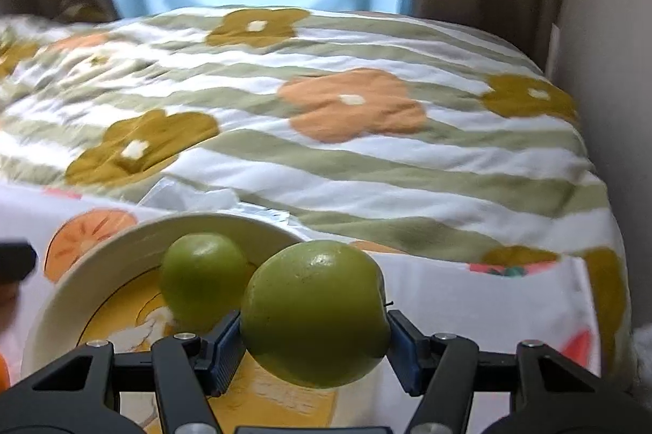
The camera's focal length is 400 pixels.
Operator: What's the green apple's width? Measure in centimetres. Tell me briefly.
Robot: Just about 4.6 centimetres.
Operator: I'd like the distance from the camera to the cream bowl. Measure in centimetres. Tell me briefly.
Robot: Roughly 20.9 centimetres from the viewpoint.
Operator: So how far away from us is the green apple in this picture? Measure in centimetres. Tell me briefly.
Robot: Estimated at 11.2 centimetres.
